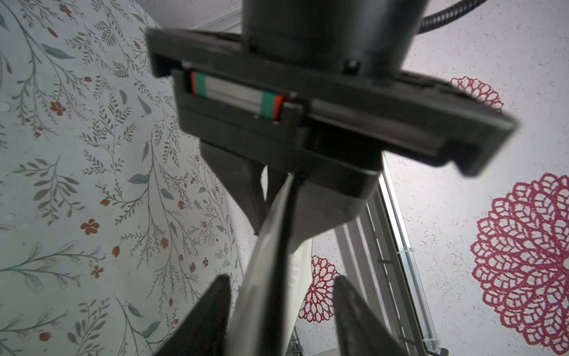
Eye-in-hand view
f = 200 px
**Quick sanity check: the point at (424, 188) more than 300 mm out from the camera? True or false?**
True.

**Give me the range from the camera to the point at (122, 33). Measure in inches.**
13.5 in.

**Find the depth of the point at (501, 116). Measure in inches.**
1.7 in.

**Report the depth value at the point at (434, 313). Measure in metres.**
0.492 m.

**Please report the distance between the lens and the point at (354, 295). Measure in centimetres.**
7.7 cm.

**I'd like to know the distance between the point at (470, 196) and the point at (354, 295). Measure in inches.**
23.2 in.

